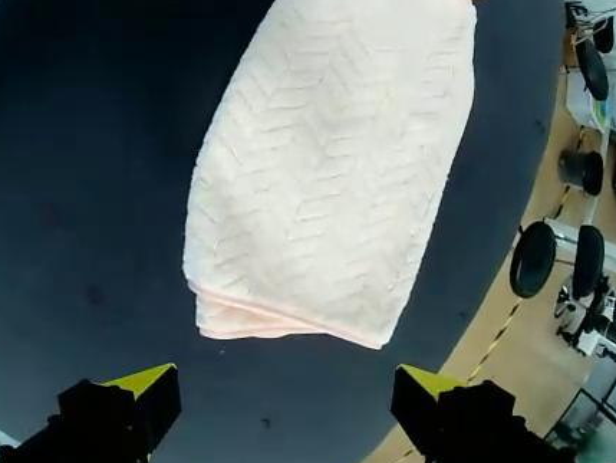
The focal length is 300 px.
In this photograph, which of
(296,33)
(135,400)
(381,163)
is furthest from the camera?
(381,163)

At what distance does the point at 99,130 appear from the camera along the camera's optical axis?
192 mm

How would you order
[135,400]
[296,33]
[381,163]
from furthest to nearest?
[381,163] → [296,33] → [135,400]

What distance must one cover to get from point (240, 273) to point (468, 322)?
0.30m

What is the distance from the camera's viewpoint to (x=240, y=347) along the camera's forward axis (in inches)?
10.52

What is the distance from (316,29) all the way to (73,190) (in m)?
0.23

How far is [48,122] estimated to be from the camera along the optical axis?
0.17 meters

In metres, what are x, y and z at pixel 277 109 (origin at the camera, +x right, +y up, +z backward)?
(-0.020, 0.086, -0.201)

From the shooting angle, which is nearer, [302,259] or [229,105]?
[229,105]

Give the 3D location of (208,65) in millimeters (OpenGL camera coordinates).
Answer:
(-74, 133, -203)

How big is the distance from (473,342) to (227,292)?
1651mm

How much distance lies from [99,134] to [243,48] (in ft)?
0.44

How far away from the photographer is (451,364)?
140.8cm

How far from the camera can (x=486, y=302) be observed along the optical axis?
136.1 cm

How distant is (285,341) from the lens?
277 mm

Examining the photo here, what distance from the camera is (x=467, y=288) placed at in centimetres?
32.0

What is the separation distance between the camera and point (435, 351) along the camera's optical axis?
33.4 cm

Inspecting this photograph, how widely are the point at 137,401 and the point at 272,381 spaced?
247 millimetres

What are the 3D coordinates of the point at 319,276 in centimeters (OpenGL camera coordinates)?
(0.9, -3.5, -23.4)

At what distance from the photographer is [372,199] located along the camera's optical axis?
234 millimetres

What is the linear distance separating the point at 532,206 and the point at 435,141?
1.50 metres

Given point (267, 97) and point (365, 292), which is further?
point (365, 292)

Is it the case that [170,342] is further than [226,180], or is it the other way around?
[170,342]
